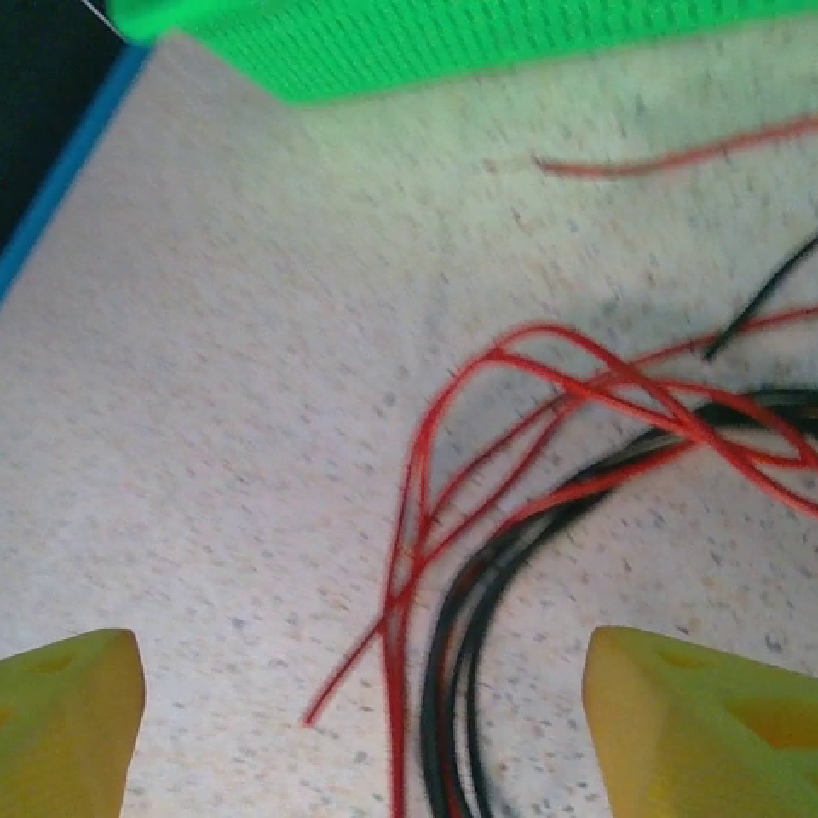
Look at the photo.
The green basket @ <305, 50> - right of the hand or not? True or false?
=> false
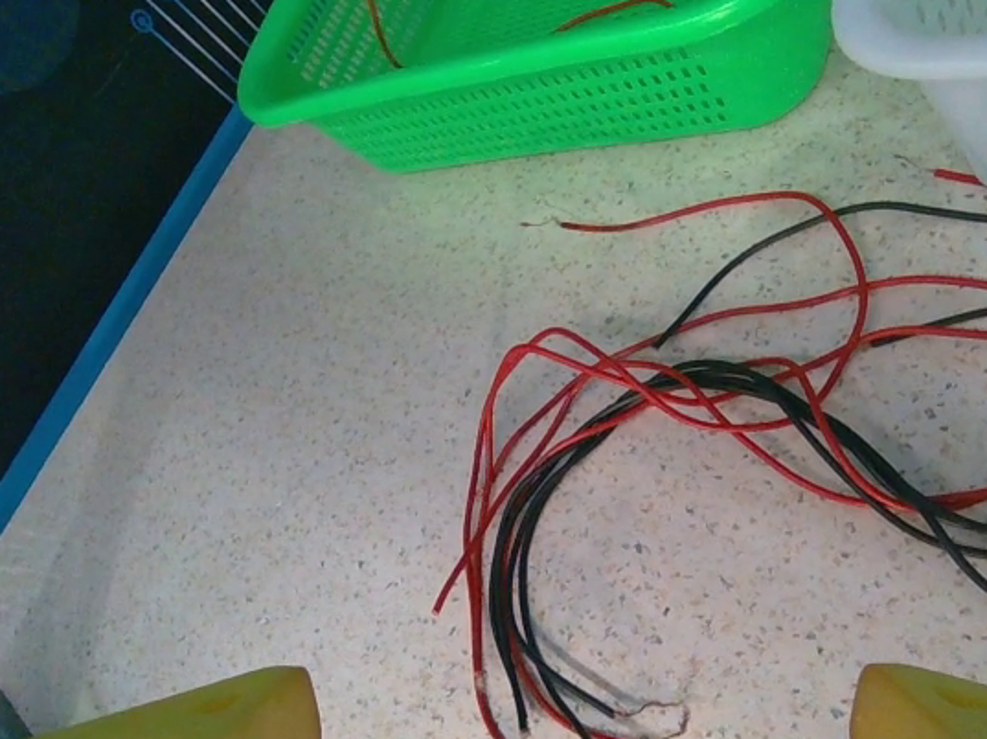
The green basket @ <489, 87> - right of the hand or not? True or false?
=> false
